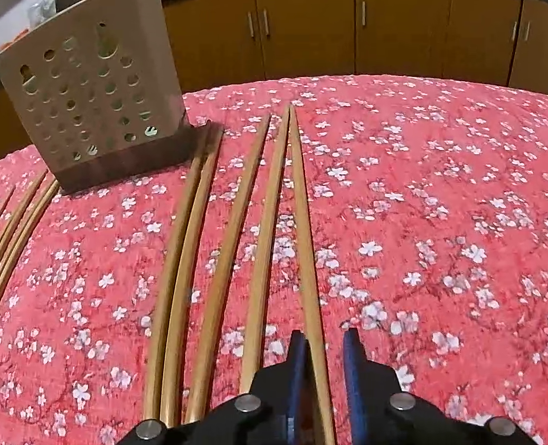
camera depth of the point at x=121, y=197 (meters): 0.227
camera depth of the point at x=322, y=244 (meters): 0.163
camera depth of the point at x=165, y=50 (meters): 0.207
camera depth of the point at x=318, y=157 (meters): 0.221
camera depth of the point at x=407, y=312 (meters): 0.129
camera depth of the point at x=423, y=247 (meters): 0.152
